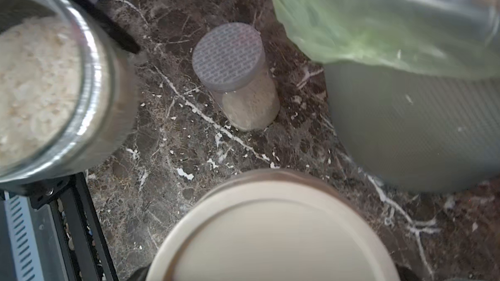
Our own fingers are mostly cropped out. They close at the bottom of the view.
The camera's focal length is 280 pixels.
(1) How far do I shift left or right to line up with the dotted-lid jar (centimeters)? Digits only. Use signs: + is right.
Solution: -4.1
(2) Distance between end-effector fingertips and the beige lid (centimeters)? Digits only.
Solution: 1.7
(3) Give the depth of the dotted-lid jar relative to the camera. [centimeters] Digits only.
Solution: 30.6
